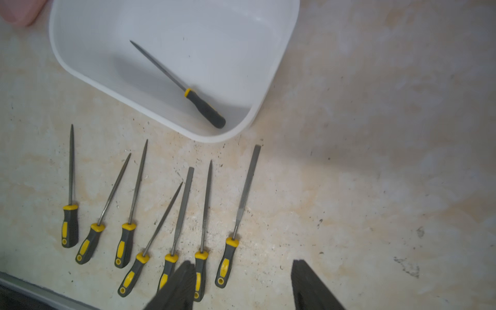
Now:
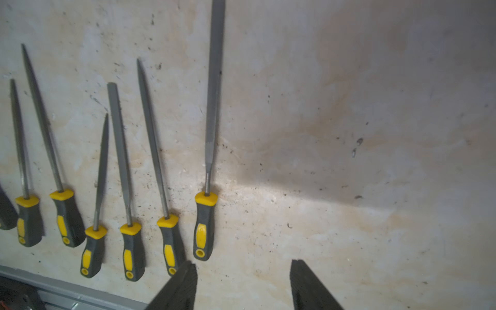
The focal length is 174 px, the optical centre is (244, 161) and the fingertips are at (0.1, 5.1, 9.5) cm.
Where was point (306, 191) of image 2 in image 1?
[292, 245]
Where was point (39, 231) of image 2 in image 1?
[91, 253]
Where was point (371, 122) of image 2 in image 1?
[326, 211]
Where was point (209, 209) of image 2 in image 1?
[233, 249]
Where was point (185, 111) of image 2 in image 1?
[229, 189]
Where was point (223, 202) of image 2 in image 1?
[241, 246]
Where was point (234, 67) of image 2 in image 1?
[260, 174]
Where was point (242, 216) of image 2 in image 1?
[251, 258]
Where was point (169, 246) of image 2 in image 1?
[198, 274]
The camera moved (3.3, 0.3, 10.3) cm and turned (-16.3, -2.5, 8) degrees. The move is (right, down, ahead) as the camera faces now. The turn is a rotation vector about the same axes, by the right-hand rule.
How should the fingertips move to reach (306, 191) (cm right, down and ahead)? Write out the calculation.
In image 1: (292, 245)
Lens distortion: small
Without the rotation = (292, 245) rotated by (16.3, 2.5, -8) degrees = (303, 184)
Parallax in y = 184 − 191 = -7 px, too small to triangulate
Estimated depth ≈ 12.2 cm
Right of the camera ≈ 4.4 cm
Down from the camera ≈ 1.9 cm
From the fingertips = (right, down, depth) − fingertips = (4.4, 1.9, 12.2) − (0.1, 5.1, 9.5) = (4.3, -3.2, 2.7) cm
Would closing now pinch that exact spot? no
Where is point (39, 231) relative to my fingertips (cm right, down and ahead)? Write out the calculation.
In image 1: (91, 253)
Lens distortion: small
Without the rotation = (91, 253) rotated by (16.3, 2.5, -8) degrees = (128, 211)
Parallax in x = 128 − 39 = 89 px
Pixels from centre = 128 − 244 = -116 px
Depth = (focal length × move right − pixels from centre × move ahead) / parallax = (174 × 3.3 − (-116) × 10.3) / 89 = (574.2 − (-1194.8)) / 89 = 1769 / 89 = 19.9 cm
Right of the camera ≈ -23.6 cm
Down from the camera ≈ 7.5 cm
From the fingertips = (right, down, depth) − fingertips = (-23.6, 7.5, 19.9) − (0.1, 5.1, 9.5) = (-23.7, 2.4, 10.4) cm
Would closing now pinch that exact spot? no
